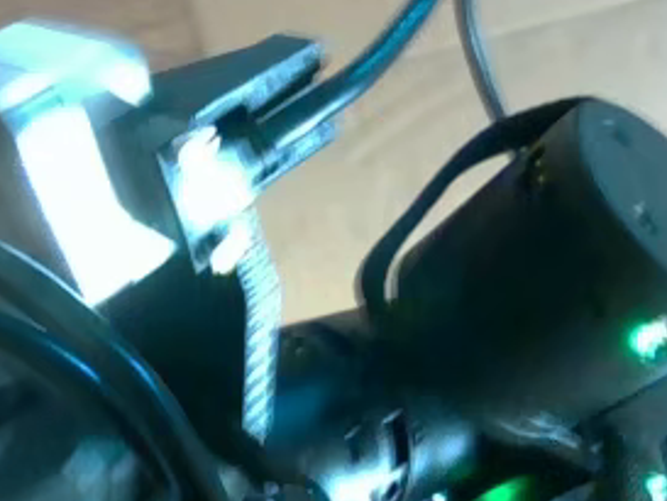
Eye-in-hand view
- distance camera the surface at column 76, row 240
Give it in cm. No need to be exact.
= 12
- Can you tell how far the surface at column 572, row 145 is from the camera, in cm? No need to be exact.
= 16
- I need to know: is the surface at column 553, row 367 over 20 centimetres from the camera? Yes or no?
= No
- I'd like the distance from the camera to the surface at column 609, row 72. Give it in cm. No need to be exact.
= 89
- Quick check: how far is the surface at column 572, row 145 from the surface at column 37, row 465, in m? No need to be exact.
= 0.12
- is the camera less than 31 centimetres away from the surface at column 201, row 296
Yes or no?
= Yes
